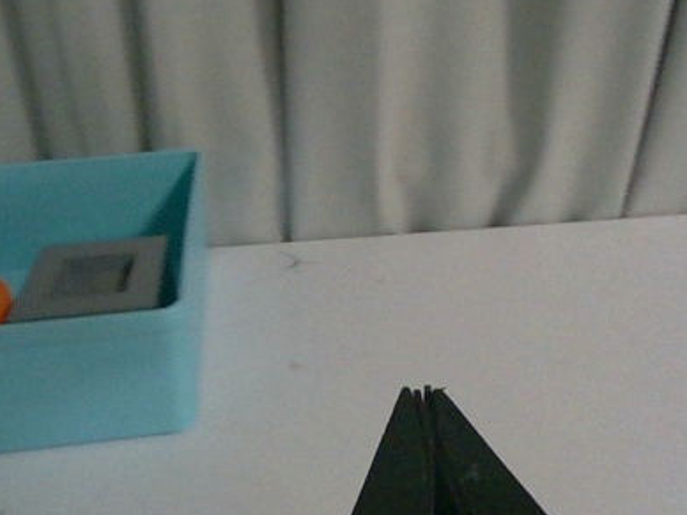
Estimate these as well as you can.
point <388, 344> z distance from camera: 0.54 m
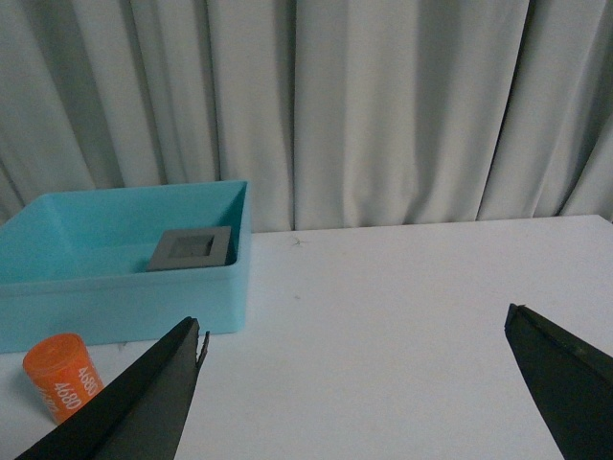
point <331, 172> z distance from camera: 0.60 m
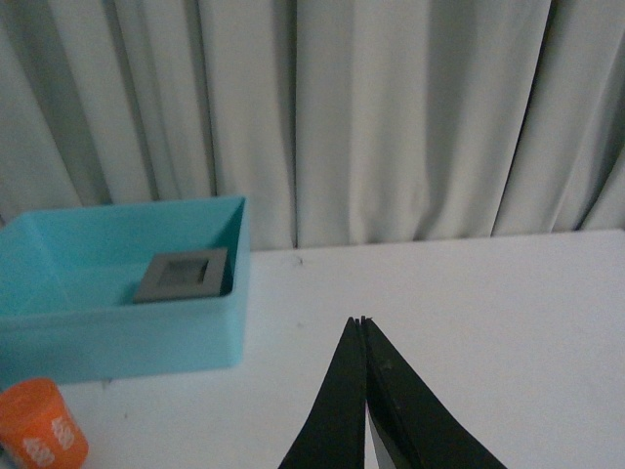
point <369, 39> z distance from camera: 0.46 m
